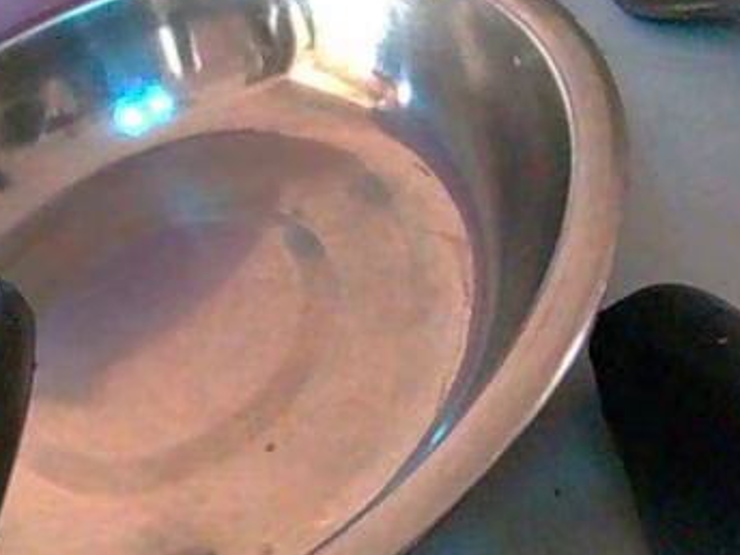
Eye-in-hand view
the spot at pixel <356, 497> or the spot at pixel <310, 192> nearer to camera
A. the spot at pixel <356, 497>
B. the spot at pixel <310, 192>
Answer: A. the spot at pixel <356, 497>
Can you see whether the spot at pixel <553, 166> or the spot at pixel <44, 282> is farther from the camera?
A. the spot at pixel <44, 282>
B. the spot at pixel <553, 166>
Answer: A. the spot at pixel <44, 282>
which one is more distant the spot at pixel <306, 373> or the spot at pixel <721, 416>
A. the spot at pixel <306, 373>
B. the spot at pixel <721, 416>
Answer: A. the spot at pixel <306, 373>
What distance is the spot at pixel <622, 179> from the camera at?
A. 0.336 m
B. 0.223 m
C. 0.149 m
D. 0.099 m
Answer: D. 0.099 m
